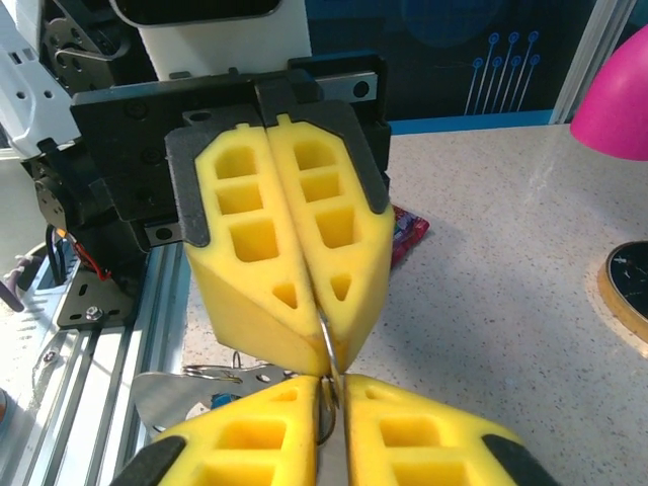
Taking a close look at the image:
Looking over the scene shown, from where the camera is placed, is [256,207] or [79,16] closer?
[256,207]

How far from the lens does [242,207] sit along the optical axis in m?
0.098

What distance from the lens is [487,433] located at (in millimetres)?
64

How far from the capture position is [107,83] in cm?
21.2

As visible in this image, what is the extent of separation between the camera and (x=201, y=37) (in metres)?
0.123

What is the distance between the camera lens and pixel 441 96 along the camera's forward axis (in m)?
0.727

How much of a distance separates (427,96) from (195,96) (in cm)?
68.6

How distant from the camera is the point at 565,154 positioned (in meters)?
0.635

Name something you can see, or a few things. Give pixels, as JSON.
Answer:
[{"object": "keyring", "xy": [328, 346]}]

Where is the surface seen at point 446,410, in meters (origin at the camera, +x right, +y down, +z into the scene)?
(0.022, 0.030, 0.072)

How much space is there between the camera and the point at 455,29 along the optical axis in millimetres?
650

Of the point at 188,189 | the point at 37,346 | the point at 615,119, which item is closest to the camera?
the point at 188,189

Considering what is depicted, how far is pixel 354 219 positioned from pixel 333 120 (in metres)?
0.031

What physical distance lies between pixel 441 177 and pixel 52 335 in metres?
0.510

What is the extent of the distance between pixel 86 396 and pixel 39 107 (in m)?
0.236

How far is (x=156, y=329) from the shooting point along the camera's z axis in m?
0.379

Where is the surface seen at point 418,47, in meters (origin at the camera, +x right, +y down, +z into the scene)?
(0.155, -0.334, 0.658)

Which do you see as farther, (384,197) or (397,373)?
(397,373)
